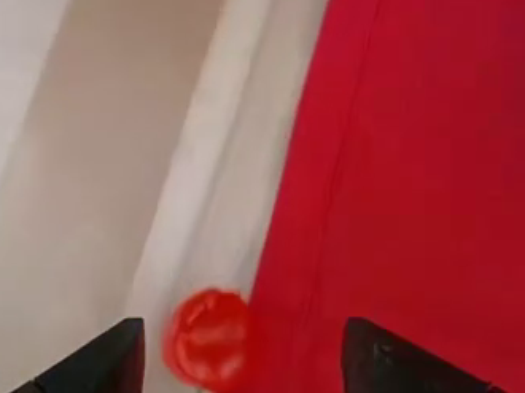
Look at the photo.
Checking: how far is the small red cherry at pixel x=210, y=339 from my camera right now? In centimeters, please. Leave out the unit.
12.3
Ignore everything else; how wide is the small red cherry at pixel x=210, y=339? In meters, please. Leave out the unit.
0.022
